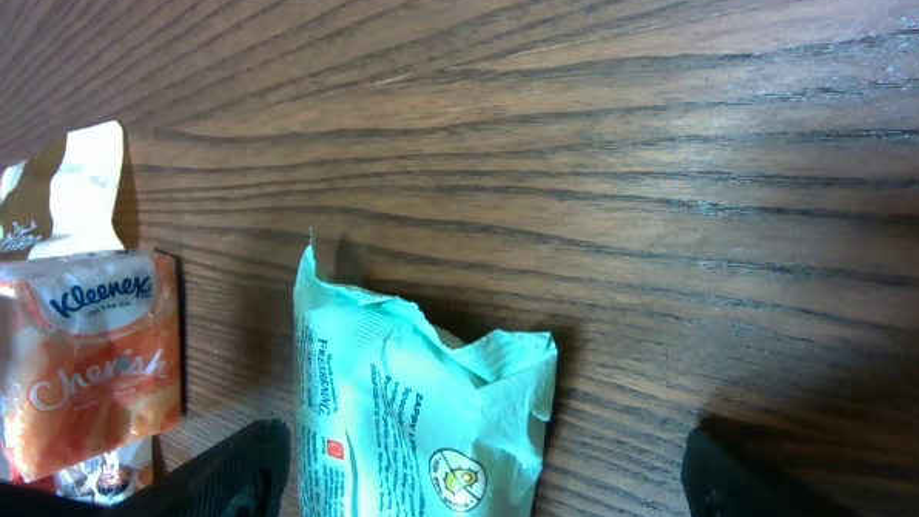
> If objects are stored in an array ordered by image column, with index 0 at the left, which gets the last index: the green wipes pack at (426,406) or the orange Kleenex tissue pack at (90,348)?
The green wipes pack.
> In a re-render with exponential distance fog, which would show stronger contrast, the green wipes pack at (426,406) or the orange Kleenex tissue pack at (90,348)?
The green wipes pack.
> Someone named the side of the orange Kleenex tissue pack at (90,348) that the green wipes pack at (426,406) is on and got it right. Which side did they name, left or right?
Right.
